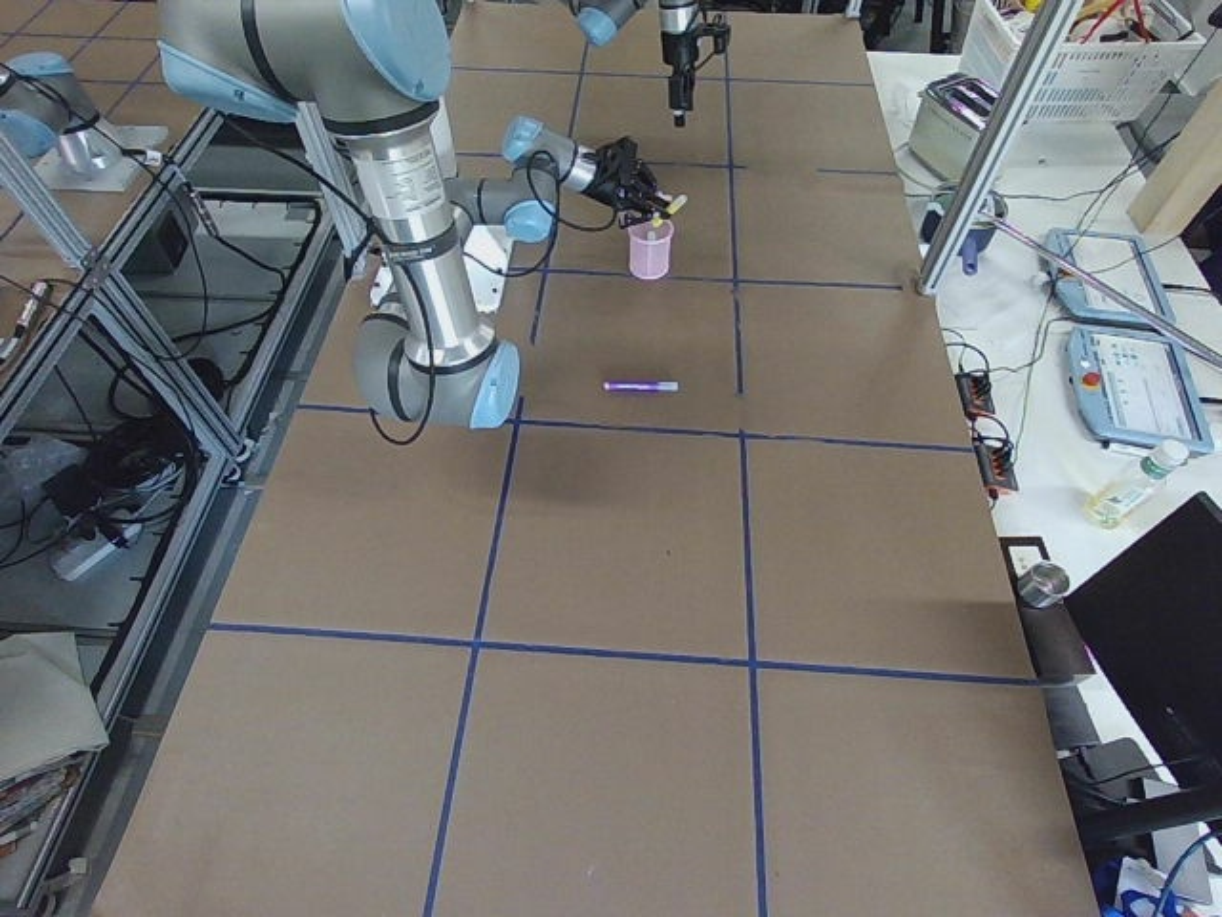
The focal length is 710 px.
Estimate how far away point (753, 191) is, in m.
1.647
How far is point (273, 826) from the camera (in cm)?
89.0
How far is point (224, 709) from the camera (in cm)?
97.4
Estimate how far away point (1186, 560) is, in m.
0.790
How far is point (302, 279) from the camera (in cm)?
253.7
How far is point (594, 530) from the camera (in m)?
1.130
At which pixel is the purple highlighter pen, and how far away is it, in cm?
(613, 384), 129.3 cm
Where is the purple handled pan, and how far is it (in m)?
(980, 237), 1.614 m
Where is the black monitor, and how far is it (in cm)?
(1154, 614), 85.2 cm
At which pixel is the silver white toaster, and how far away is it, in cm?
(951, 113), 174.4 cm
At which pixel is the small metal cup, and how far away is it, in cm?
(1043, 585), 109.0 cm
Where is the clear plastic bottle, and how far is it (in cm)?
(1106, 507), 122.7 cm
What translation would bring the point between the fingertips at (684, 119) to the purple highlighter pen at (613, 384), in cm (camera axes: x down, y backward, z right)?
58.4, 20.9, -15.2
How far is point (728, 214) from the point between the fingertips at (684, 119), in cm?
22.4
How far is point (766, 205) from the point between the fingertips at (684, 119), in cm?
27.5
